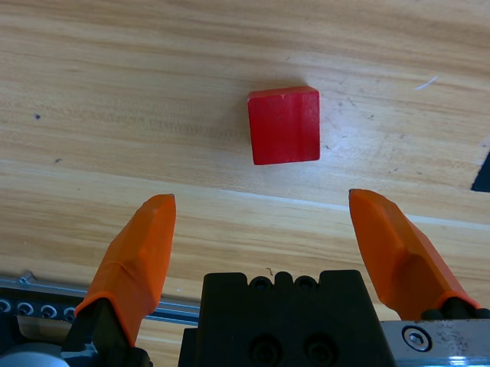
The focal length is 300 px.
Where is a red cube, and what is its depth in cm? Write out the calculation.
Position in the image: (283, 125)
Endpoints: (250, 128), (319, 122)
Span in pixels = √((319 − 250)² + (128 − 122)²) = 69 px
Actual span ≈ 4.0 cm
Depth = focal length × actual span / span in pixels = 300 × 4.0 / 69 = 17.4 cm
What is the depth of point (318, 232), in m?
0.24
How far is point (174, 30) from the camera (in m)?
0.19
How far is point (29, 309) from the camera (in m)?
0.25
